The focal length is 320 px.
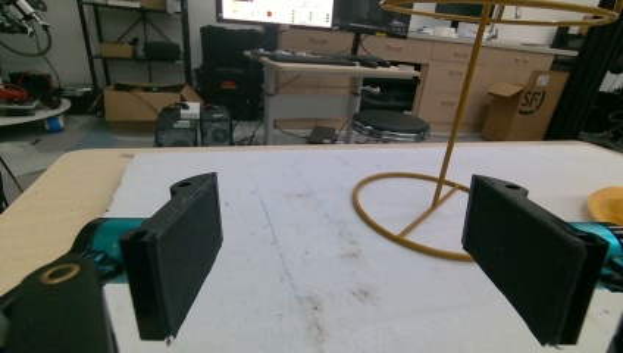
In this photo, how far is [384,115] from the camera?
4.487ft

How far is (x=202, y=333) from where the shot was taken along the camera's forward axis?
0.573 feet

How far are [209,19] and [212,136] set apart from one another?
1702 mm

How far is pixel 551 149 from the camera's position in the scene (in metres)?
0.569

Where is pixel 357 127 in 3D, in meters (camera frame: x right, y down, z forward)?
(0.183, -0.197, 1.276)

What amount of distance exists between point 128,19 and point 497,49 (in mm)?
3232

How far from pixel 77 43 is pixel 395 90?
273.3 cm

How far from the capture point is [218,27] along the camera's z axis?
8.947 feet

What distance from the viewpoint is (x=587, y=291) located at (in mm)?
63

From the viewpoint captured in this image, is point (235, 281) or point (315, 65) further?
point (315, 65)

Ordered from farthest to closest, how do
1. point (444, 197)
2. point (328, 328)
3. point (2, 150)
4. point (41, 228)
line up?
point (2, 150), point (444, 197), point (41, 228), point (328, 328)

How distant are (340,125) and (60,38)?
2396mm

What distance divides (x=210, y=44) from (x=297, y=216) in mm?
2898

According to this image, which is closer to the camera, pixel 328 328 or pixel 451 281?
pixel 328 328

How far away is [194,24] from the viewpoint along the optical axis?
2.809 m

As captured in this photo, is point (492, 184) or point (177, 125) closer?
point (492, 184)

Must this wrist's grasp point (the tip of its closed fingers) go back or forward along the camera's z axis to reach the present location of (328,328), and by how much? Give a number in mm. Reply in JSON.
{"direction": "forward", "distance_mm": 71}

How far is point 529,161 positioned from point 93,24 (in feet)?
10.954

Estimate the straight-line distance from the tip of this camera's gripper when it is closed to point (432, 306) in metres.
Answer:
0.139

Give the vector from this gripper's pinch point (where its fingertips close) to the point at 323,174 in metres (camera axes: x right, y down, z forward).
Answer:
(0.005, -0.010, 0.269)

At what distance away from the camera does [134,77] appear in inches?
111.86

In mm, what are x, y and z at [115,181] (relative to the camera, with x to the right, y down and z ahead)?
(-216, 5, 348)

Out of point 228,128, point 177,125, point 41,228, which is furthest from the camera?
point 228,128

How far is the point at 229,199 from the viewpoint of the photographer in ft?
1.011

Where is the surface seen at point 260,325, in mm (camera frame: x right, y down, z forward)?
(-29, 85, 182)

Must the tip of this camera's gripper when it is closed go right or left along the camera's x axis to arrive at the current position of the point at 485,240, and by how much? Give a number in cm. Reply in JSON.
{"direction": "right", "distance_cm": 4.1}

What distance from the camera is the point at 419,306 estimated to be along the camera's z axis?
0.206 m
